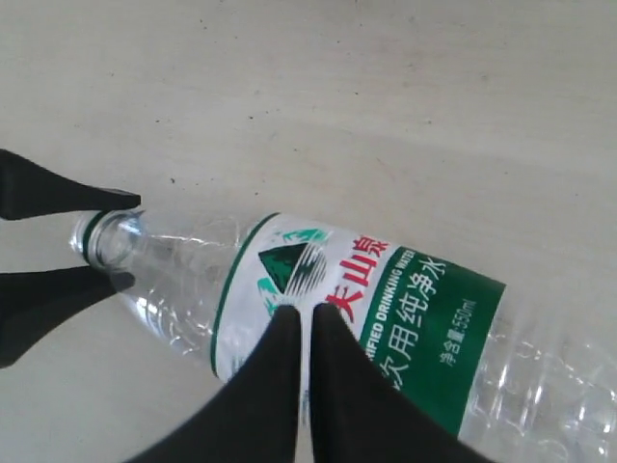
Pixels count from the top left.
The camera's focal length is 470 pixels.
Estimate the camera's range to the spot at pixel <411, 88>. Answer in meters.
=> 0.223 m.
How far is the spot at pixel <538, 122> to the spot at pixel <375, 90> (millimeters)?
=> 73 mm.
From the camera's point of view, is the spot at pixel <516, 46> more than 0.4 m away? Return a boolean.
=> False
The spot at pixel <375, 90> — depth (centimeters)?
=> 23.0 cm.
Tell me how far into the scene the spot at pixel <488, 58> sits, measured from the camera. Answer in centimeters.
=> 21.5 cm.
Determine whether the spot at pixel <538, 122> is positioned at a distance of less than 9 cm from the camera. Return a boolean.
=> False
